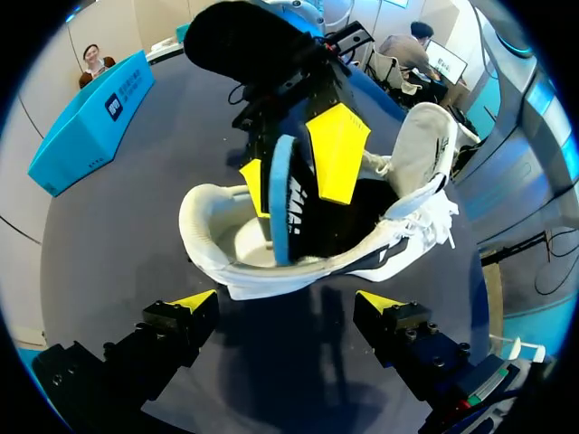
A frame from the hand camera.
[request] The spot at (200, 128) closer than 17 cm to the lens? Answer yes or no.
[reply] no
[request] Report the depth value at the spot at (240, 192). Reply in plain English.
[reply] 12.6 cm from the camera.
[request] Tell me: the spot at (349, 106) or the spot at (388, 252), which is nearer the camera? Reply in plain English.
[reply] It's the spot at (349, 106).
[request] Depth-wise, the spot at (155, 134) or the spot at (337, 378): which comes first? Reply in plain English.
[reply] The spot at (337, 378), I think.
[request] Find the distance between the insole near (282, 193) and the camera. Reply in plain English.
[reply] Looks like 8.4 cm.
